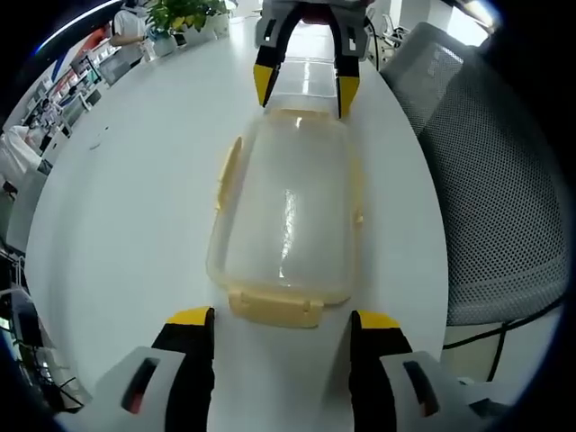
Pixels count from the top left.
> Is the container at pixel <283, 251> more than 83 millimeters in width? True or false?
True
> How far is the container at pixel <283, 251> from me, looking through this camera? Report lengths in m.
Roughly 0.140 meters
